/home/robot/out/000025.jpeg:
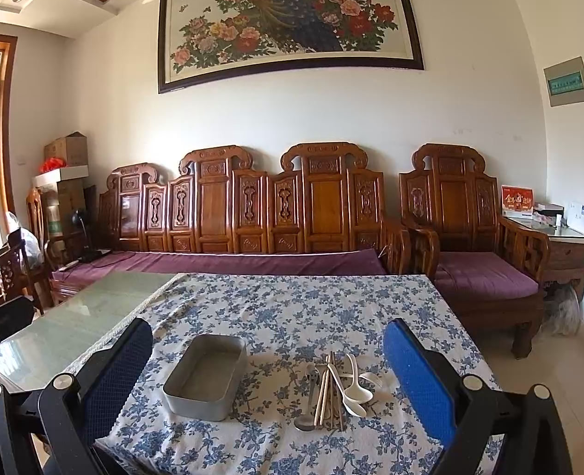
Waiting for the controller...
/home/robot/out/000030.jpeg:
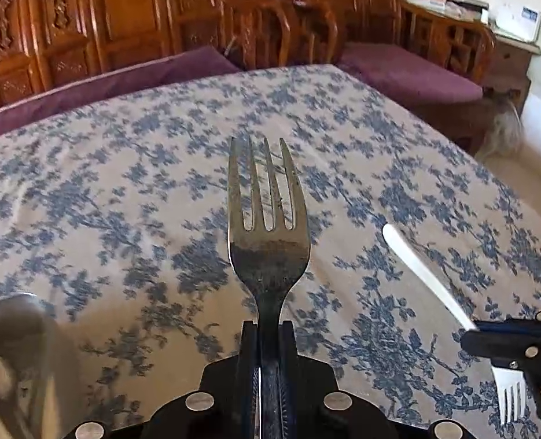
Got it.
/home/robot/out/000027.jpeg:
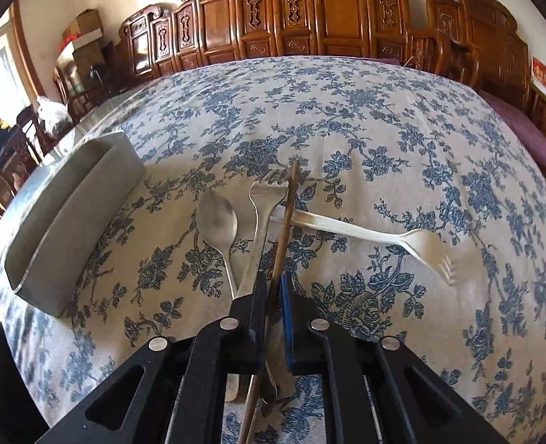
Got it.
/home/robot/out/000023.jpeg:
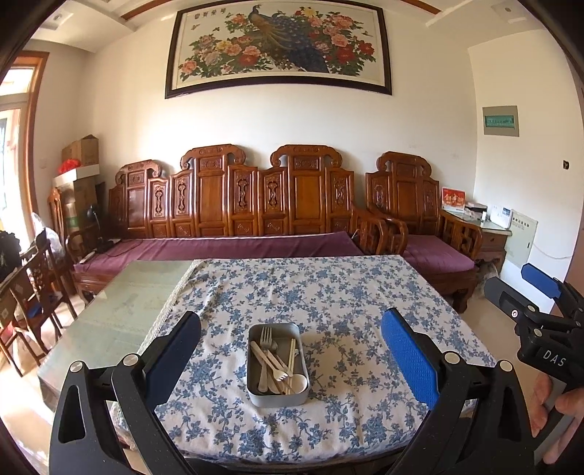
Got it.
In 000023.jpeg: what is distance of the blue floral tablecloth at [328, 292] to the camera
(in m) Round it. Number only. 0.76
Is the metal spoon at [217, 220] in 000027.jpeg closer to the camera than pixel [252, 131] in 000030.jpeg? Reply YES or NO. YES
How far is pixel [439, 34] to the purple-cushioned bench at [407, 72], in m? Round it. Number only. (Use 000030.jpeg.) 0.39
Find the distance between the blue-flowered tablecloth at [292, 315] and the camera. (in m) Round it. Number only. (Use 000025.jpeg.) 0.79
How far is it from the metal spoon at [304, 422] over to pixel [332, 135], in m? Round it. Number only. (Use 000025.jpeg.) 1.58
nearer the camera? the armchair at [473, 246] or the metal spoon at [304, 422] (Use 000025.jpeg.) metal spoon
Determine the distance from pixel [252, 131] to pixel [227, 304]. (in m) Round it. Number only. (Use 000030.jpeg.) 0.29
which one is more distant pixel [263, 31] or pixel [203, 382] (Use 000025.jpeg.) pixel [263, 31]
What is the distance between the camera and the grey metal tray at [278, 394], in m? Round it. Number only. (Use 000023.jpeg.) 0.39
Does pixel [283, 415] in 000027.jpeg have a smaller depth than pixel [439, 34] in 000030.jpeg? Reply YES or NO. YES
